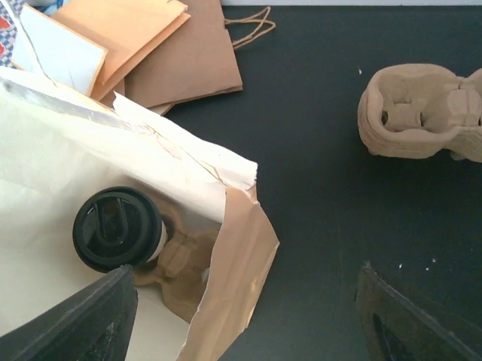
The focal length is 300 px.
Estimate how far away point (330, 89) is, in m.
0.476
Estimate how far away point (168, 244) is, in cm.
36.4
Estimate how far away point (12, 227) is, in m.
0.249
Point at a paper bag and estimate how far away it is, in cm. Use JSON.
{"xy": [61, 157], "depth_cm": 27.0}
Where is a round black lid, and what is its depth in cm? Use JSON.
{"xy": [117, 225], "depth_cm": 28.9}
